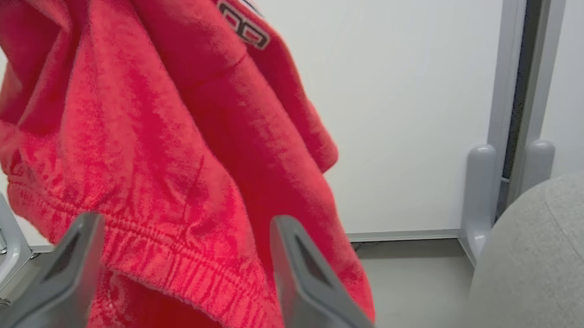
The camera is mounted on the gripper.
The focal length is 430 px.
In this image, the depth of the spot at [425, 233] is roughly 838 mm.
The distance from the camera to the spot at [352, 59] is 691 mm.
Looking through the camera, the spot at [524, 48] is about 694 mm away.
